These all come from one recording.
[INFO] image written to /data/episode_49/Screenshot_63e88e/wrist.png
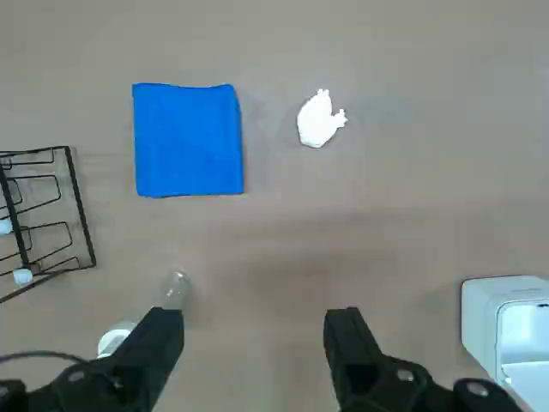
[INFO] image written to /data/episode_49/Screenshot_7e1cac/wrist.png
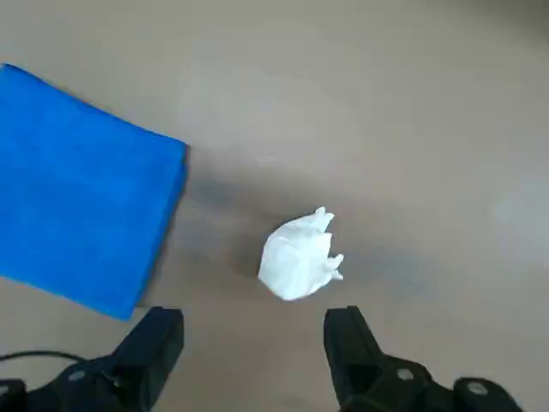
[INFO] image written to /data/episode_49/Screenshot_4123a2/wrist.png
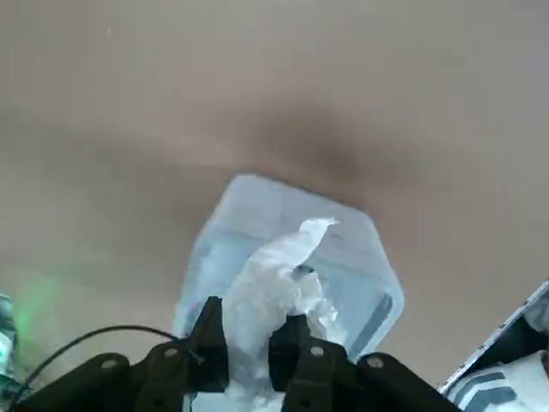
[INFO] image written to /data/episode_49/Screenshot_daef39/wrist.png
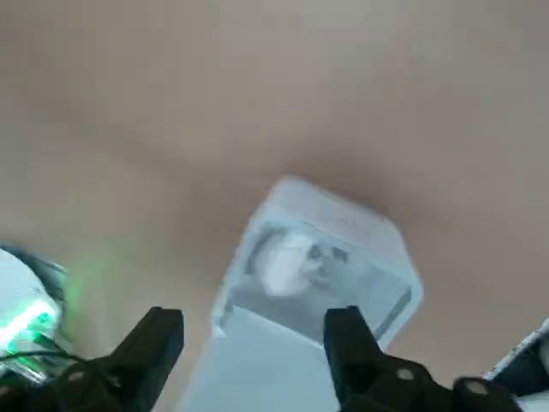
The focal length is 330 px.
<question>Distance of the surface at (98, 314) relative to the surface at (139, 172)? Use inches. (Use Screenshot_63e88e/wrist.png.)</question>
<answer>11.8 in</answer>
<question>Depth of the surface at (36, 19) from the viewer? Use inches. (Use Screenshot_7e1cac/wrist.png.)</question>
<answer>12.1 in</answer>
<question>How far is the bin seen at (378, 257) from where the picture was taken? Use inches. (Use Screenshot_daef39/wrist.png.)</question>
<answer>10.4 in</answer>
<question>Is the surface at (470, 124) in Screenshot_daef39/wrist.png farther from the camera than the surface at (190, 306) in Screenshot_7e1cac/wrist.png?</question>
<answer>nope</answer>
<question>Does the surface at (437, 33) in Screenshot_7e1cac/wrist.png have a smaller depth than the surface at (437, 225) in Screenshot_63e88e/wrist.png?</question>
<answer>yep</answer>
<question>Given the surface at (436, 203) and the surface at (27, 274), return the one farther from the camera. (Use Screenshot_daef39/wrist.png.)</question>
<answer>the surface at (27, 274)</answer>
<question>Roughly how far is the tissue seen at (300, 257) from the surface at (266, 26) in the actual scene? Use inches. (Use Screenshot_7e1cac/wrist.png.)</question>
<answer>8.9 in</answer>
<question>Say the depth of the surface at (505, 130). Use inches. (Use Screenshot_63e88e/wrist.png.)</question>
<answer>23.0 in</answer>
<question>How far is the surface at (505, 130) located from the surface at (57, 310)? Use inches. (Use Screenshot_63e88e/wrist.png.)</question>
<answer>35.6 in</answer>
